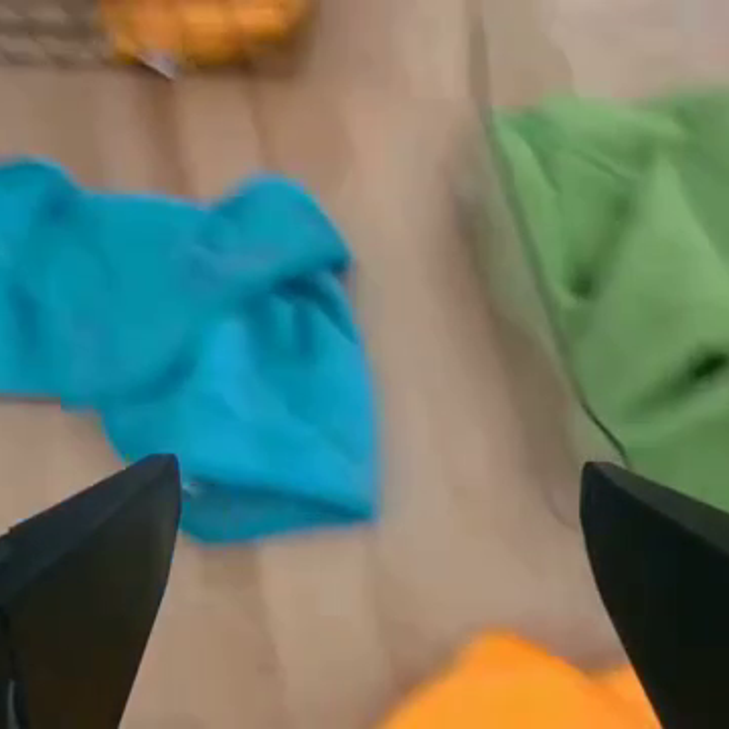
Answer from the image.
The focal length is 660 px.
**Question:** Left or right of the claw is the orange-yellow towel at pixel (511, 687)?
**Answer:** right

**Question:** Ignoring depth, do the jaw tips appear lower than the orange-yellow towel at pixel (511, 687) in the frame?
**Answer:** no

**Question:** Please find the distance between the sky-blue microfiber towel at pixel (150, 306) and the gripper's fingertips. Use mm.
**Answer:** 221 mm

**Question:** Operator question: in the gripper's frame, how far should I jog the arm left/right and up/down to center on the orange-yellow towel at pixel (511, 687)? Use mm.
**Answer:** right 62 mm, down 151 mm

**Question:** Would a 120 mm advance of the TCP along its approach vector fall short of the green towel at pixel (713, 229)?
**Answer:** yes

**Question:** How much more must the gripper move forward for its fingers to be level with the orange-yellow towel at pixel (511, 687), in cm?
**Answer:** 10.0 cm

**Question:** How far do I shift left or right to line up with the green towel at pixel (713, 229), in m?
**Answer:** right 0.154 m

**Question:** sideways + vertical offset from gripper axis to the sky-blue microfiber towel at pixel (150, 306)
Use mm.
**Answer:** left 92 mm, down 25 mm

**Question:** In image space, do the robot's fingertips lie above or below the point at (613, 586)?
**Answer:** above

